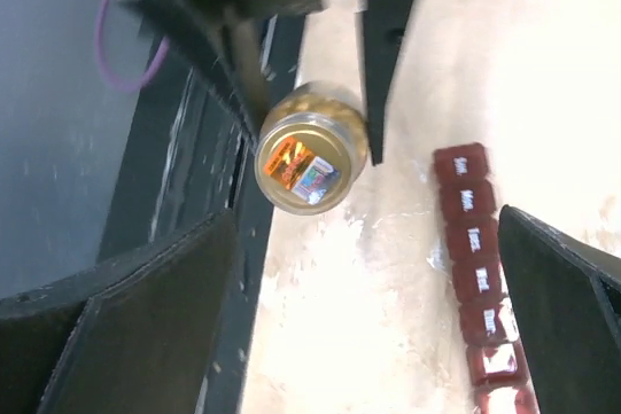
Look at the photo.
what's the forward distance to the bottle @ [312, 139] from the fingertips along the gripper's axis
Round it. Answer: I'd say 4 centimeters.
In this picture, the bottle @ [312, 139] is left of the gripper or right? Answer: It's left for the bottle @ [312, 139].
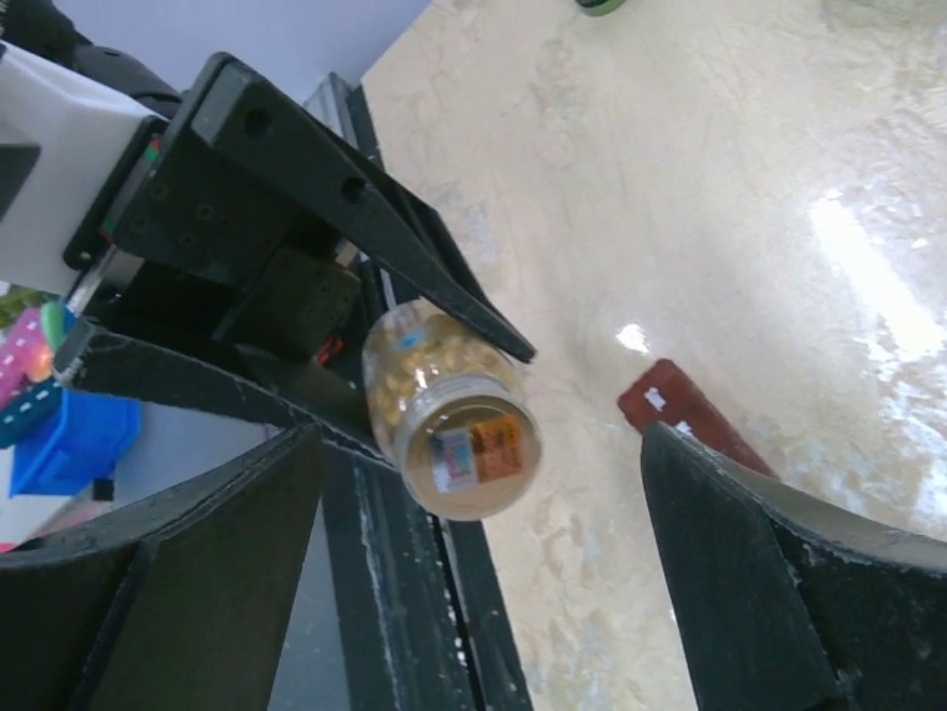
what's the forward distance to the bottle @ [452, 421] from the fingertips along the gripper's axis
Round it. Answer: I'd say 1 centimeter.
